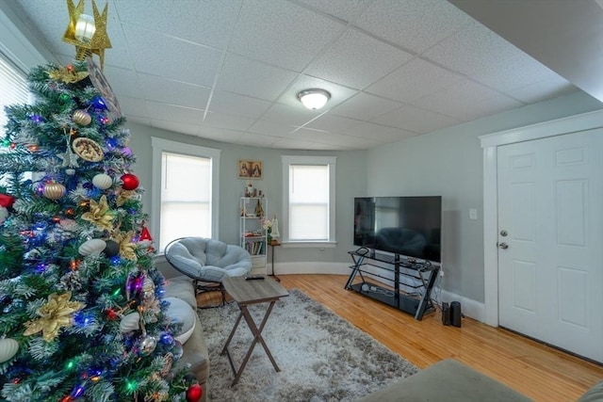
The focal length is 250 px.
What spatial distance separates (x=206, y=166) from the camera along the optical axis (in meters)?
4.17

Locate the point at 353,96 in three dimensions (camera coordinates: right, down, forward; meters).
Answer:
(0.51, -1.03, 2.41)

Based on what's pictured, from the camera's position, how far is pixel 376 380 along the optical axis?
1.86 meters

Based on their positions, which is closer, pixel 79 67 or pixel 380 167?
pixel 79 67

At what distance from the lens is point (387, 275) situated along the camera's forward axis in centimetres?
408

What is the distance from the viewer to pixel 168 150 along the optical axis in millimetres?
3646

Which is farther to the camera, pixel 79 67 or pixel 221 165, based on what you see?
pixel 221 165

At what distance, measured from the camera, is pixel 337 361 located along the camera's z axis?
6.87 ft

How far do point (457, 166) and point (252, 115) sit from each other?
2.71m

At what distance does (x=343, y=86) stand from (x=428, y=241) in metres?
2.18

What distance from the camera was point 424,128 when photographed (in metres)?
3.37

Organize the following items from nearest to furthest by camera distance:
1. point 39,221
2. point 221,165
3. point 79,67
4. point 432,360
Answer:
point 39,221, point 79,67, point 432,360, point 221,165

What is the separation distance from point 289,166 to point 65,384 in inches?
166

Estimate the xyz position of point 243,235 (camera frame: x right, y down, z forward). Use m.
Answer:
(-1.01, 0.61, 4.28)

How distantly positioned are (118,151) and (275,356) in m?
2.02

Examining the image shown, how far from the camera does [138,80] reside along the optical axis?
7.03 feet

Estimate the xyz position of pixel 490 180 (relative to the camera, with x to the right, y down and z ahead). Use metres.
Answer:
(2.19, -0.24, 2.84)

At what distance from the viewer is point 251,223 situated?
14.8 ft

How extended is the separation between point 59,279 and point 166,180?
3.29 metres

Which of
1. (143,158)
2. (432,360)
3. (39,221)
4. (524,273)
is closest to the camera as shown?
(39,221)

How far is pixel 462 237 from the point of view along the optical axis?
3133mm

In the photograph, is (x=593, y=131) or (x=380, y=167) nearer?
(x=593, y=131)

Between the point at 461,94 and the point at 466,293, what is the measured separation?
2.34 metres
